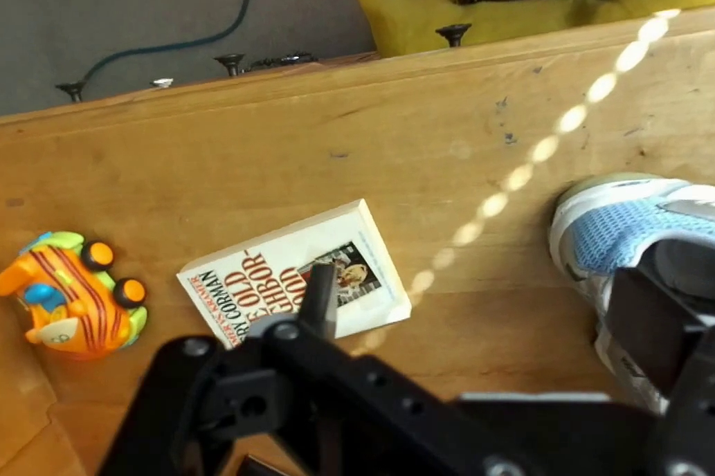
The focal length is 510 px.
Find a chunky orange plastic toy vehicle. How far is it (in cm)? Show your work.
Location: (86, 308)
Opposite edges: (26, 246), (117, 348)
Apparent size = √((117 - 26)² + (348 - 246)²) = 137 px
Physical size ≈ 11.6 cm
Depth = focal length × physical size / apparent size = 510 × 11.6 / 137 = 43.2 cm
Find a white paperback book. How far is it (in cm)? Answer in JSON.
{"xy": [243, 283], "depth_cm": 43.6}
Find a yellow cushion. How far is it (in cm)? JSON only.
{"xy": [409, 6], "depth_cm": 58.8}
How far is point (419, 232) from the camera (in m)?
0.412
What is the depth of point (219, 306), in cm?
45.1
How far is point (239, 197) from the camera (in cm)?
42.8
